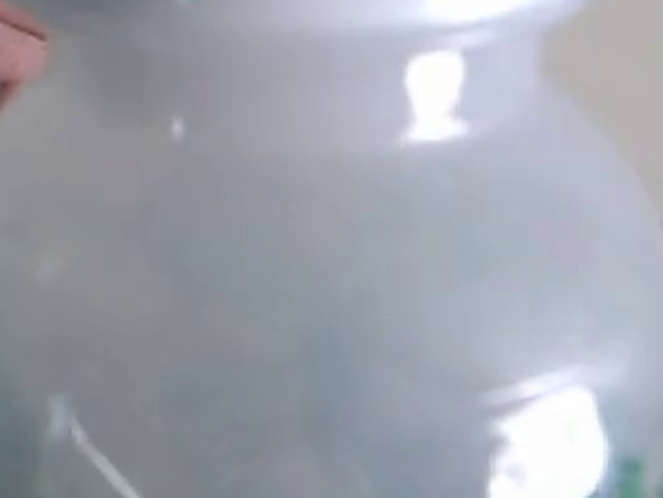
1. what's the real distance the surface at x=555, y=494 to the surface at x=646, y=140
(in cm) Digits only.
44.3
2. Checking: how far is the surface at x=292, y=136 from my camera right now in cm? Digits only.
7.4
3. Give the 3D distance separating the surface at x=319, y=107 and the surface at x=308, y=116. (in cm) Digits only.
0.1
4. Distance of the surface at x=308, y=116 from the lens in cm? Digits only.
7.3
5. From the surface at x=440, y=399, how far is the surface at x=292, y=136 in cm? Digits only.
2.0
